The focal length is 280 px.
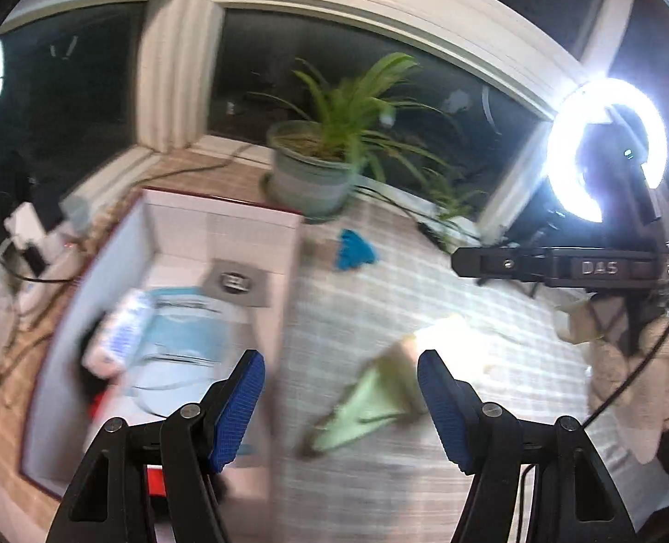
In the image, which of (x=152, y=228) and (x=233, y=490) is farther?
(x=152, y=228)

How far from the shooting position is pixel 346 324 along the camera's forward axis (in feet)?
1.12

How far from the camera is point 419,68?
0.38 meters

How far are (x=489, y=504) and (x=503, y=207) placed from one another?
0.58 metres

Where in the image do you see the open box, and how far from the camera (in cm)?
[181,217], 29.3 cm

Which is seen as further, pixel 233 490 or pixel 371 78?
pixel 371 78

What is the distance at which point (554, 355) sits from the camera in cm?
40.9

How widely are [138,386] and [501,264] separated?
0.820 ft

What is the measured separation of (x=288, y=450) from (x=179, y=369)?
128 millimetres

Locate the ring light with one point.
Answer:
(608,148)

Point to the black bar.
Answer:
[573, 268]

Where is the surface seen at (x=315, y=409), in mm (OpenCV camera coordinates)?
(-20, 139, 262)

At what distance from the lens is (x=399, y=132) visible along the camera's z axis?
0.47 meters

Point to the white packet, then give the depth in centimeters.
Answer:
(121,331), 17.9 centimeters

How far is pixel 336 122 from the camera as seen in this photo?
0.37m

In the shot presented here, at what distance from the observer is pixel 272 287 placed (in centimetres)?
34.5

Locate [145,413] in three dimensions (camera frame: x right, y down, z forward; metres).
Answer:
(-0.136, 0.099, 0.151)

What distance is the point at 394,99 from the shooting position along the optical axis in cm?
42.8

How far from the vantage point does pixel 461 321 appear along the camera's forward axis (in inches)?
13.52

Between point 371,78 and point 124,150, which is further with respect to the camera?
point 124,150

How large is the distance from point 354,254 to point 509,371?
0.30 m
